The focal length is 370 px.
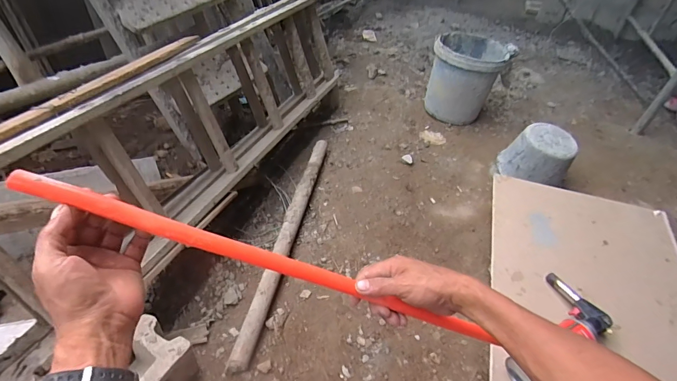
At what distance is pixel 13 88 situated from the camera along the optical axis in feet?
3.316

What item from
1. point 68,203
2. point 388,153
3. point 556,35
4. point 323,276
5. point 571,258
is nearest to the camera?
point 68,203

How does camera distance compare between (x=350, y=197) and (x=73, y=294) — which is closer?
(x=73, y=294)

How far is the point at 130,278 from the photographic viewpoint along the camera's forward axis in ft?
1.261

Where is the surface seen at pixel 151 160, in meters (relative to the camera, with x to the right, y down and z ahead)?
(-0.563, -0.092, 1.102)

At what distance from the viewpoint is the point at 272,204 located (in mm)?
1245

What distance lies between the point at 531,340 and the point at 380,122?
4.325 feet

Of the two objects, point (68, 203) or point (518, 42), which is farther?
point (518, 42)

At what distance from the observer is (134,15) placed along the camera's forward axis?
1.070 metres

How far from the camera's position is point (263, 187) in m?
1.303

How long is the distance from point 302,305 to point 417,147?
822mm

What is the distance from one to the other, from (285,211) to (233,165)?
0.759ft

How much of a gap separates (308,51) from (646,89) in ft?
6.003

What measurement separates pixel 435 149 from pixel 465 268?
0.565m

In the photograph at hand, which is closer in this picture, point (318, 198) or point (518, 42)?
point (318, 198)

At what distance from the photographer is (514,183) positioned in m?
0.984

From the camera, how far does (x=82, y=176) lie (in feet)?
3.186

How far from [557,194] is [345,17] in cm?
190.8

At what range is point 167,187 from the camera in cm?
106.6

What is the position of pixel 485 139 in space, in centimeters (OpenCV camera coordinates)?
(62.6, -21.5, 155.1)

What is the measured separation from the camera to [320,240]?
1.152 metres

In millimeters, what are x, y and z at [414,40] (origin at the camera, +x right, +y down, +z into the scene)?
(465, -916, 2232)

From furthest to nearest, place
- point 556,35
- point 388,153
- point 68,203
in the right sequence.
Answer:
1. point 556,35
2. point 388,153
3. point 68,203
